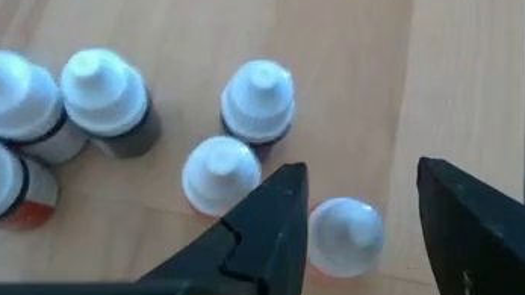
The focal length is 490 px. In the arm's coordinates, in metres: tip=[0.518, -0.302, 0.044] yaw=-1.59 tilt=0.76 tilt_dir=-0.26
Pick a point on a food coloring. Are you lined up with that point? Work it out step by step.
Food coloring: at (24, 118)
Spot straight below the gripper: (319, 201)
Gap right in the image ≈ -0.073 m
Gap up in the image ≈ 0.010 m
Image right, in the arm's axes = (cos(yaw), sin(yaw)) = (cos(-1.59), sin(-1.59)) = (-0.019, -1.000)
Image up, in the arm's axes = (-sin(yaw), cos(yaw)) = (1.000, -0.019)
Move = gap right × image right + gap up × image up = -0.073 × (-0.019, -1.000) + 0.010 × (1.000, -0.019) = (0.011, 0.073) m
Goal = tip + move = (0.518, -0.302) + (0.011, 0.073) = (0.529, -0.229) m
Length of the move = √(0.011² + 0.073²) = 0.074 m
Lined up (within 0.02 m)? 0.074 ≥ 0.02, so no
